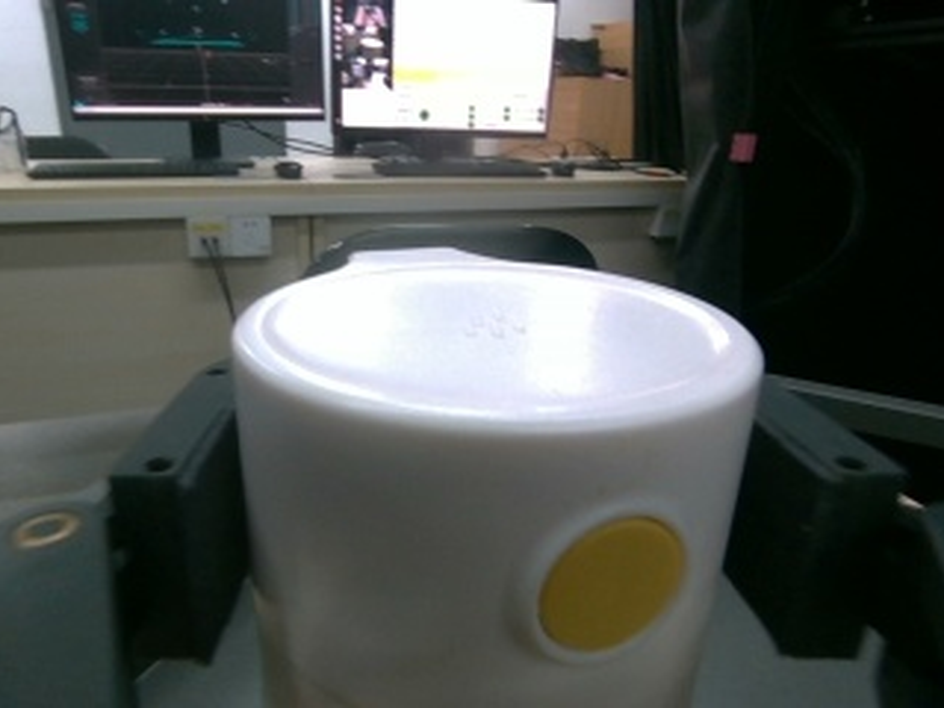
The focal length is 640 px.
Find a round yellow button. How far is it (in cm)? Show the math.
Pixel: (612, 582)
Endpoints: (554, 640), (669, 525)
Apparent size = sqrt((669 - 554)**2 + (640 - 525)**2) = 163 px
Physical size ~ 1.5 cm
Distance from the camera = focal length * physical size / apparent size = 640 * 1.5 / 163 = 5.9 cm
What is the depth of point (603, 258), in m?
1.679
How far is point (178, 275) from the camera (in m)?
1.375
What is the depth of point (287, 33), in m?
1.593
